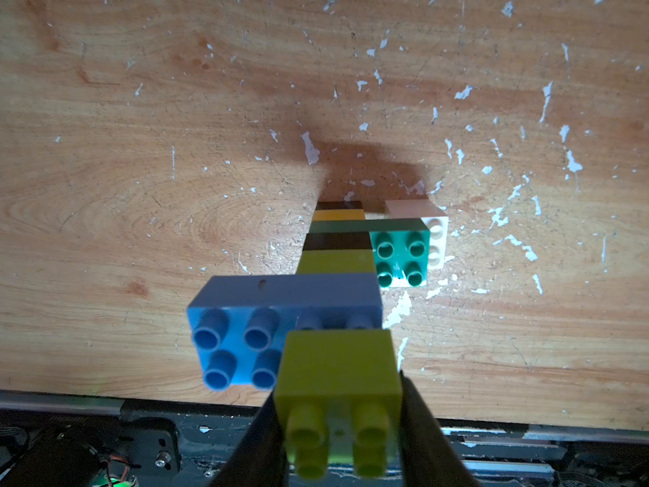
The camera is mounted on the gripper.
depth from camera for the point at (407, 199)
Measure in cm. The camera is 18.8 cm from the point at (407, 199).
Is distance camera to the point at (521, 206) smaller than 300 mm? yes
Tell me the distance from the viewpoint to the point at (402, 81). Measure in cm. 16.2 cm, roughly.
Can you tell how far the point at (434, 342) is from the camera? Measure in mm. It's 233 mm away.
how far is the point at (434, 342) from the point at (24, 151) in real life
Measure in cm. ~32.8 cm
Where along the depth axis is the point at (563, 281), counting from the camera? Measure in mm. I'd estimate 205 mm.
